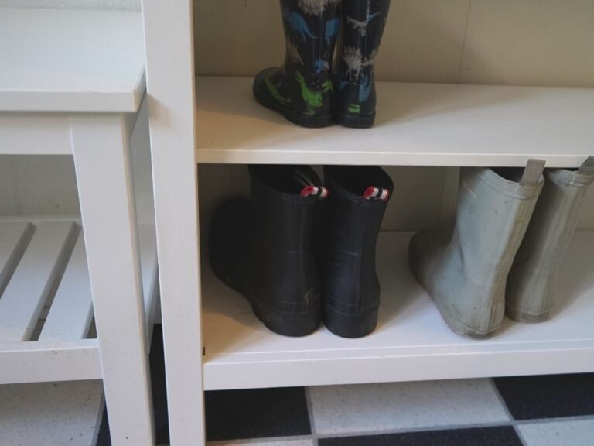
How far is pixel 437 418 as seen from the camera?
93cm

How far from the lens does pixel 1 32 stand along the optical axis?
0.77m

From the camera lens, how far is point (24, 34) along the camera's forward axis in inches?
30.2

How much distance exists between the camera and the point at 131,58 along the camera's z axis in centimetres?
70

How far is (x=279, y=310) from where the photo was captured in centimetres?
83

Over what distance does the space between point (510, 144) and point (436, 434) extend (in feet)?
1.44

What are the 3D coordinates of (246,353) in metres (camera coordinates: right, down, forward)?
(-0.07, 0.17, 0.81)

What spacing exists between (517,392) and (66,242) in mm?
758

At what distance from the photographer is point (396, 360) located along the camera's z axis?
82 centimetres

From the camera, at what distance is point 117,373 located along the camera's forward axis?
784mm

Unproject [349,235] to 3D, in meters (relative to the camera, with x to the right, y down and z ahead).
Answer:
(0.07, 0.02, 0.80)

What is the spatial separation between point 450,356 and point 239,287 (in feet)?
1.06

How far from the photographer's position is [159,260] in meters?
0.72

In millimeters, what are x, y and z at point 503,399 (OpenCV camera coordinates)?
(328, 280, 966)

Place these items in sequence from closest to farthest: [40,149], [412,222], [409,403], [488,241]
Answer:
[40,149] → [488,241] → [409,403] → [412,222]

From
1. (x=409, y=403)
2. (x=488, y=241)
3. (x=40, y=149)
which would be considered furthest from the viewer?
(x=409, y=403)

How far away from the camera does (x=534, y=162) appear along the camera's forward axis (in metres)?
0.73

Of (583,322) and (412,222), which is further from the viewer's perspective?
(412,222)

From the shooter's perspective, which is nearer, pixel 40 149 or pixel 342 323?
pixel 40 149

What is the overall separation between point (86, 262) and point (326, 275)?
1.26 feet

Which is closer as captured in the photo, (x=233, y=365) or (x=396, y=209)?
(x=233, y=365)

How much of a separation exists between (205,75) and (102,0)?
175 mm

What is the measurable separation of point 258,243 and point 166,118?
266mm
